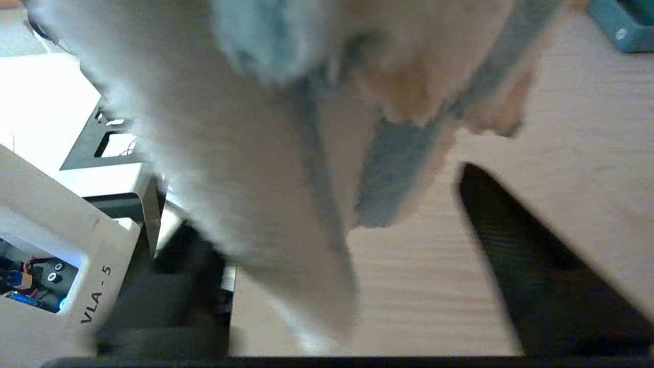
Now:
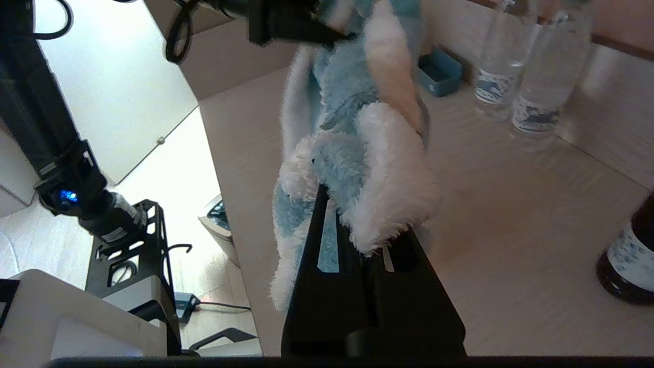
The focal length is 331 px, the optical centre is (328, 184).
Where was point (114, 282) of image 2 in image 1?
[104, 154]
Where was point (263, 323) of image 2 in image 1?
[244, 297]
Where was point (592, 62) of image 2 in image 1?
out of view
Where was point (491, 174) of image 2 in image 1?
out of view
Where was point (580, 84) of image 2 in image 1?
out of view
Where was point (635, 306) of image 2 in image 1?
out of view
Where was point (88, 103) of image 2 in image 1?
out of view
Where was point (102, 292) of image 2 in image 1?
[86, 161]
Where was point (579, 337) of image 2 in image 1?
out of view
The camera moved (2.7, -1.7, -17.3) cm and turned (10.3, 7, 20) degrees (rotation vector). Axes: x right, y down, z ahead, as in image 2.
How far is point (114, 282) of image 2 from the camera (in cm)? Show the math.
Same point in image 1: (104, 154)
Lens distortion: small
Corrected for the turn = (104, 154) rotated by (-10.3, -7, -20) degrees = (49, 308)
Shift in x = 49 - 114 = -65 px
Pixels from centre = 49 - 328 = -279 px
Depth = (focal length * move right - pixels from centre * move ahead) / shift = (331 * 2.7 - (-279) * (-17.3)) / (-65) = (893.7 - 4826.7) / (-65) = -3933 / (-65) = 60.5 cm
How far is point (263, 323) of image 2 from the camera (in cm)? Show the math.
Same point in image 1: (244, 297)
Lens distortion: small
Corrected for the turn = (244, 297) rotated by (-10.3, -7, -20) degrees = (251, 406)
Shift in y = 406 - 323 = 83 px
Pixels from centre = 406 - 184 = 222 px
Depth = (focal length * move down - pixels from centre * move ahead) / shift = (331 * (-1.7) - 222 * (-17.3)) / 83 = (-562.7 - (-3840.6)) / 83 = 3277.9 / 83 = 39.5 cm
